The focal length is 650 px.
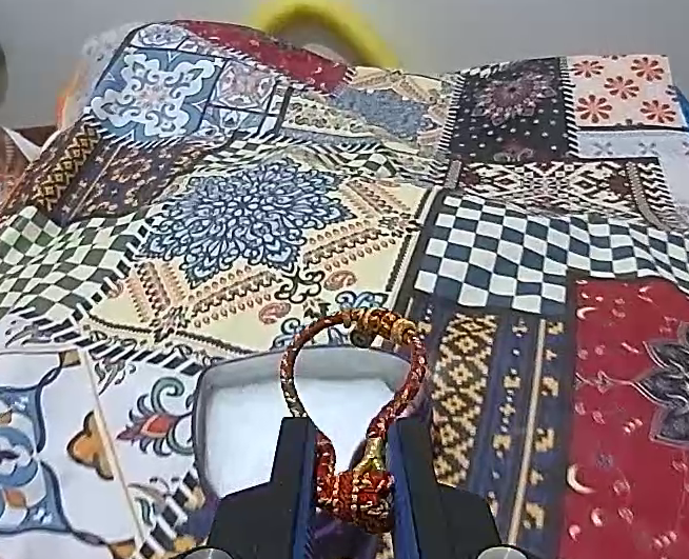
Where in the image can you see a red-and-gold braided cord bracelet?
(351,362)

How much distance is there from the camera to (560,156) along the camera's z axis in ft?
2.074

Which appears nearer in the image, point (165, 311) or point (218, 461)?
point (218, 461)

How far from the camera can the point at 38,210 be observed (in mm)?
542

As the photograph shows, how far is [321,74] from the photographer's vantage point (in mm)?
784

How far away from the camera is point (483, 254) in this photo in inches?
14.35

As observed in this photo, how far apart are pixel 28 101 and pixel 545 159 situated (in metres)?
1.521

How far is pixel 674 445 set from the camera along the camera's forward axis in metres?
0.237

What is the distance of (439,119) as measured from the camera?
0.734m

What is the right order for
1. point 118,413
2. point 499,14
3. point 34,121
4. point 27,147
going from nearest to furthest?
1. point 118,413
2. point 27,147
3. point 499,14
4. point 34,121

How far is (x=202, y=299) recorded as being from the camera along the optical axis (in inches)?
13.75

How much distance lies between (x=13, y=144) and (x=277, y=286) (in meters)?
0.855

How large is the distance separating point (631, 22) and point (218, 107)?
1039mm

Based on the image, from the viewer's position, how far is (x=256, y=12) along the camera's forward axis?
4.573 feet

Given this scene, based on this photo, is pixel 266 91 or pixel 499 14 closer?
pixel 266 91

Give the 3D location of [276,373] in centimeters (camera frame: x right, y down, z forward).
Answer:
(-3.0, 4.1, 28.3)

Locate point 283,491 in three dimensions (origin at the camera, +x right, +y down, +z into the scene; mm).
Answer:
(-9, 32, 95)

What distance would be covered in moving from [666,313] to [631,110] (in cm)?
41.2
